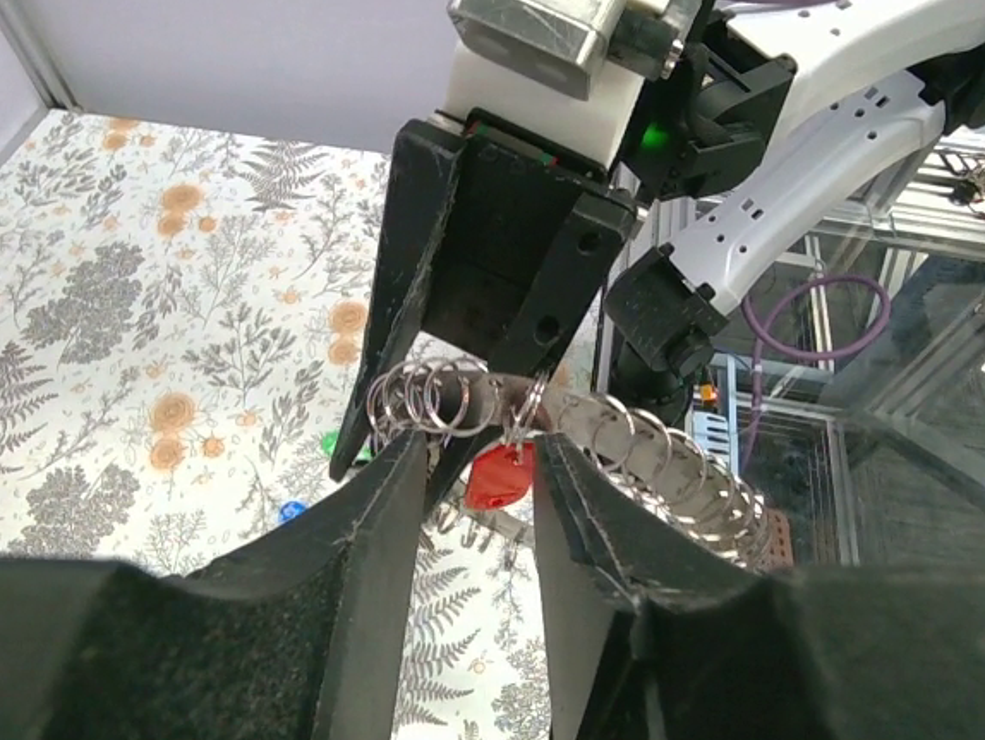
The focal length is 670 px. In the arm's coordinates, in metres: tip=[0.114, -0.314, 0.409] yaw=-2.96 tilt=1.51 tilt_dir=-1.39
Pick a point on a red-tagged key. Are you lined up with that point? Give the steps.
Red-tagged key: at (500, 478)
Spot straight below the gripper: (458, 722)
Gap right in the picture: about 0.009 m
Gap up in the picture: about 0.023 m
Picture right, in the arm's axes = (cos(yaw), sin(yaw)) = (cos(-2.96), sin(-2.96)) = (-0.984, -0.181)
Picture up, in the arm's axes = (-sin(yaw), cos(yaw)) = (0.181, -0.984)
Move = gap right * picture right + gap up * picture up = 0.009 * (-0.984, -0.181) + 0.023 * (0.181, -0.984) = (-0.005, -0.024) m
Target = tip + move = (0.114, -0.314) + (-0.005, -0.024) = (0.109, -0.338) m
Length of the move = sqrt((-0.005)^2 + (-0.024)^2) = 0.025 m
Lined up (within 0.02 m)? 0.025 >= 0.02, so no
